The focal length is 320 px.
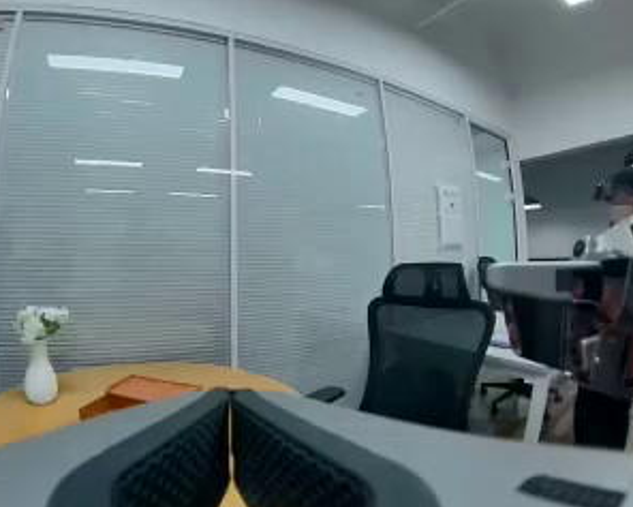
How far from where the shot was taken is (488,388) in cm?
290.2

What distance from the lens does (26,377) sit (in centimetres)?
67.2

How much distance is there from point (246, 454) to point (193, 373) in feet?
4.054

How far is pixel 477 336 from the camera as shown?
1.237 meters

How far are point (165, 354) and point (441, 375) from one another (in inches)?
45.73

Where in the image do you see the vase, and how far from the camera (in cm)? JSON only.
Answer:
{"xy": [41, 369], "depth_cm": 69.6}

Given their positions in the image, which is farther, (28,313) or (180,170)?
(180,170)

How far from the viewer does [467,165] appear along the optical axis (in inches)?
110.58

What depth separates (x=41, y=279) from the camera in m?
0.998

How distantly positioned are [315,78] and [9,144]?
5.613 feet

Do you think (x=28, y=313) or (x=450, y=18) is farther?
(x=450, y=18)

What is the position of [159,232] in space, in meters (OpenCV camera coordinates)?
(-0.685, -0.092, 1.302)

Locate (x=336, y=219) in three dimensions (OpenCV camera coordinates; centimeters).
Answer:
(11.9, -19.5, 188.9)

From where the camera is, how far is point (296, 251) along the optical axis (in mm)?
1718

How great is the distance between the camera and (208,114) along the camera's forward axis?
1.445 m

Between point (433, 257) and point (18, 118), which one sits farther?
point (433, 257)

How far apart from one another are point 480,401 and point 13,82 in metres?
3.838

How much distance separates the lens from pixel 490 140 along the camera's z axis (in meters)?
3.218
